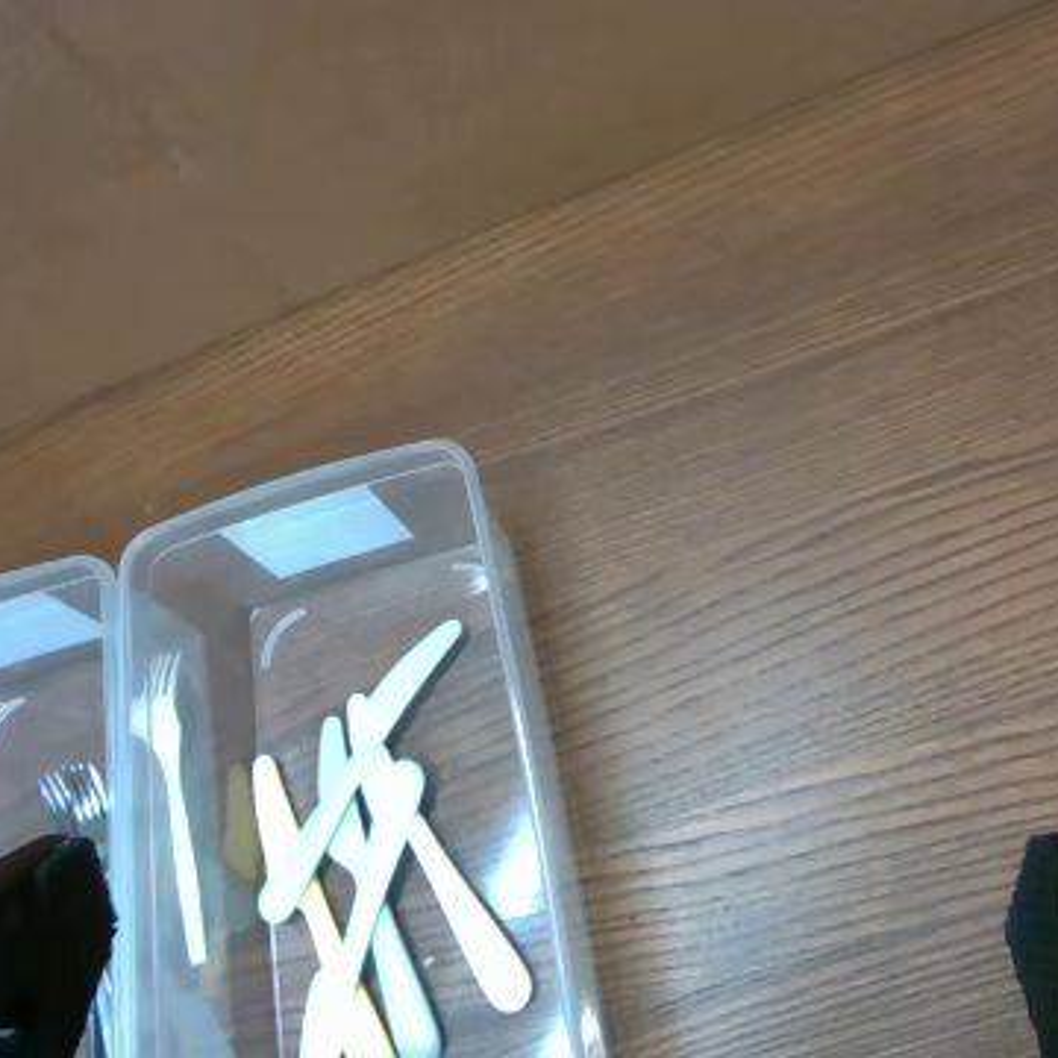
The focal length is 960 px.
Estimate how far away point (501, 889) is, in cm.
45.7
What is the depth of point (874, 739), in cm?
43.6
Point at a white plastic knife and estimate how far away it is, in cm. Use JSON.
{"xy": [409, 677], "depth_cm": 49.6}
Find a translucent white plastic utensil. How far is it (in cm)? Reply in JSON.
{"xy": [501, 968], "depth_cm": 43.5}
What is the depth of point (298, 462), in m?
0.581
